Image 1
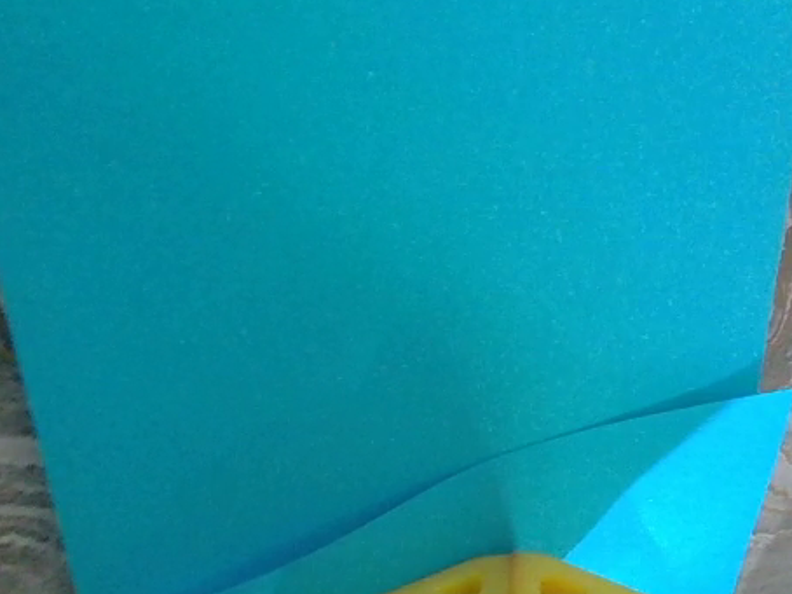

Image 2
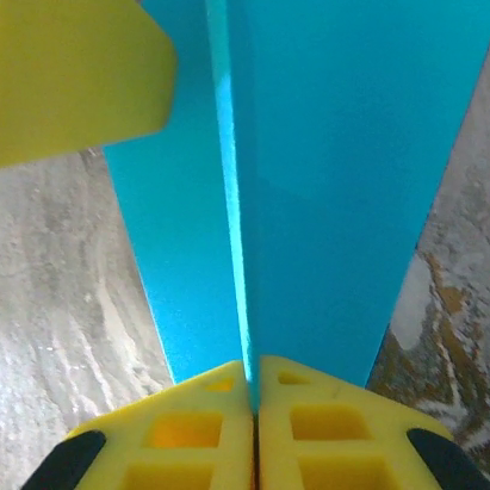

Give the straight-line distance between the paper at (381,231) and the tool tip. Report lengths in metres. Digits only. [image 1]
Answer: 0.052
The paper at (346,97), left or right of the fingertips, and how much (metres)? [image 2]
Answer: right: 0.021
